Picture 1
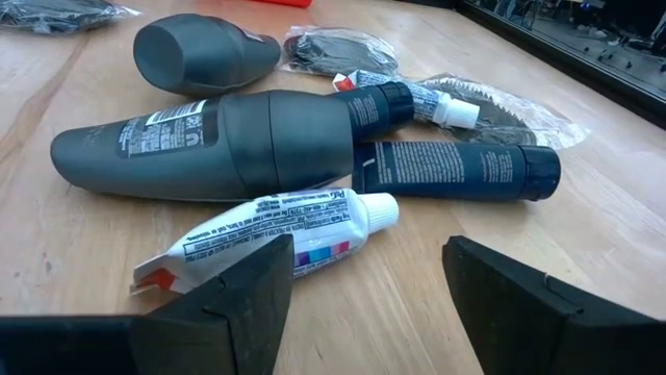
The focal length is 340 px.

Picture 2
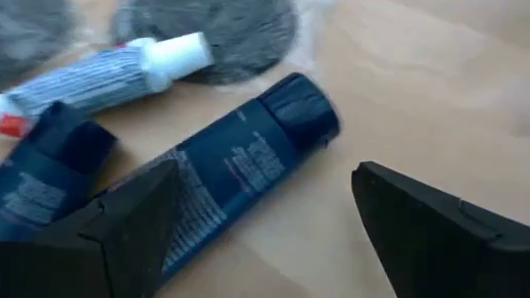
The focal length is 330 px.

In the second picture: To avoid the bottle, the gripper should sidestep right.
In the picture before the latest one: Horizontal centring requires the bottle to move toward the left.
